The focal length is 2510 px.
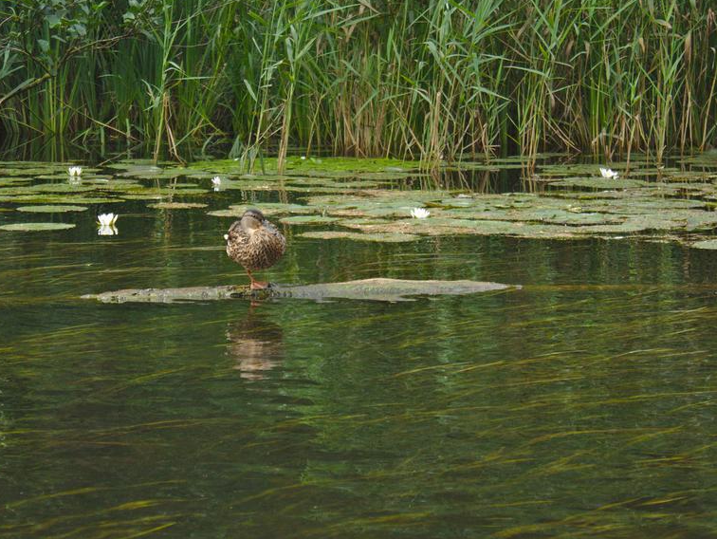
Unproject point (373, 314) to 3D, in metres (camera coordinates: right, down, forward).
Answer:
(0.06, 0.19, 10.40)

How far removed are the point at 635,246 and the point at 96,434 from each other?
685cm

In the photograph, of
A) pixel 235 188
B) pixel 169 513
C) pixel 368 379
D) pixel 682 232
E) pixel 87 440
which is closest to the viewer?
pixel 169 513

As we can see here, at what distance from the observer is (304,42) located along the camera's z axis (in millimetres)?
19569

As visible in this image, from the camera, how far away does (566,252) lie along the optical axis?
1316cm

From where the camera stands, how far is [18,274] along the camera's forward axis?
1198cm

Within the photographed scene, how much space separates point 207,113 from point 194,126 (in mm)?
1109

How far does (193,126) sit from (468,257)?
457 inches

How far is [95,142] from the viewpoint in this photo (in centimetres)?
2603

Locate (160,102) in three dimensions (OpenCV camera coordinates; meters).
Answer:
(-1.69, -1.43, 21.53)

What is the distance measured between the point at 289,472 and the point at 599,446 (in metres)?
0.93

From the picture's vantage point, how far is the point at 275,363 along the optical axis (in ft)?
29.0

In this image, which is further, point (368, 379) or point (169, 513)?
point (368, 379)

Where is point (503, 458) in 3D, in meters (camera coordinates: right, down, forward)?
(0.38, 0.50, 6.68)

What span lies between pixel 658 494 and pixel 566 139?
17.1m

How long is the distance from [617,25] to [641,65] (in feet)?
2.38

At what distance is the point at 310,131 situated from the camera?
71.5 feet

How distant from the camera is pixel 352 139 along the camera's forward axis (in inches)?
867

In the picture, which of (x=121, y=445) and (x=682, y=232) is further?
(x=682, y=232)

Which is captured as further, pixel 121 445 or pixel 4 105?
pixel 4 105

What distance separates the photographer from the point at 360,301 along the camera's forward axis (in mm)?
10859

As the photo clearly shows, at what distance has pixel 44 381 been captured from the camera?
8.29 m

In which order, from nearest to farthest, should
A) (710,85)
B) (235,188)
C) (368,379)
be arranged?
(368,379), (235,188), (710,85)
